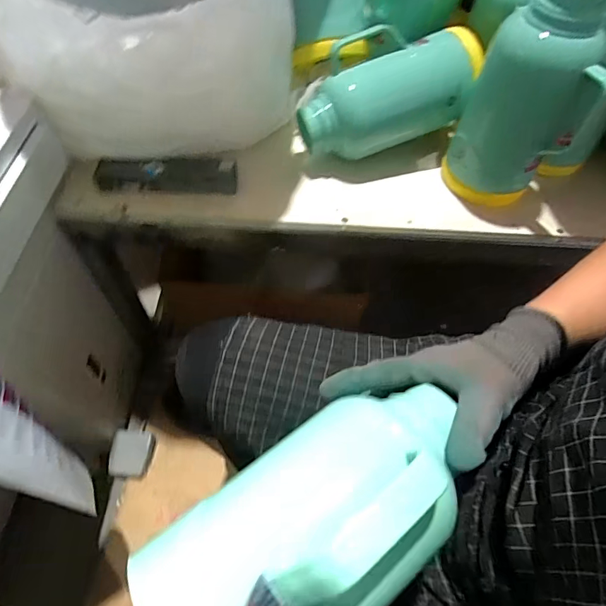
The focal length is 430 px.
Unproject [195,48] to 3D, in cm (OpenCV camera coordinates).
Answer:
(-11.7, -27.7, 46.5)

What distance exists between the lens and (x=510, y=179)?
0.62 m

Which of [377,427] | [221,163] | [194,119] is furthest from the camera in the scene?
[221,163]

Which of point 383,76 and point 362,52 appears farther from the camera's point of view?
point 362,52

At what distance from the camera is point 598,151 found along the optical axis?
2.265 ft

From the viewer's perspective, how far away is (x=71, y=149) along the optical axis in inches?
23.04

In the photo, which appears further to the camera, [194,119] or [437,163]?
[437,163]

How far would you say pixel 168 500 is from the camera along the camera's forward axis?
0.78 meters

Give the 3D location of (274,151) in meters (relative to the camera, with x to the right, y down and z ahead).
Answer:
(-0.047, -0.250, 0.703)

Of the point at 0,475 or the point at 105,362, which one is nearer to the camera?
the point at 0,475

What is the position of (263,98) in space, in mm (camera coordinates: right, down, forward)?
(-60, -310, 646)

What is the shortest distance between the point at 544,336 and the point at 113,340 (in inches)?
28.90

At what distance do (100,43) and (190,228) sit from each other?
0.814 feet

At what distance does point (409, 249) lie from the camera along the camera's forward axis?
2.147ft

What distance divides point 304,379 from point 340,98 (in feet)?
1.40

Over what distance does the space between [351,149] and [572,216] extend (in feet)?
1.37

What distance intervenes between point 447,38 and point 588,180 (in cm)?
33.3

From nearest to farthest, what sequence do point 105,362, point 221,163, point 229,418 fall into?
point 229,418 < point 221,163 < point 105,362

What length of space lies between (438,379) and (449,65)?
527mm

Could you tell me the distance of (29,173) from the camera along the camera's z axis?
592 millimetres

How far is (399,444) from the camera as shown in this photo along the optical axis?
0.31 meters

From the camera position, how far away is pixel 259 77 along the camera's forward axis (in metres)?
0.61

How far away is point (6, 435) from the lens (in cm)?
44.2
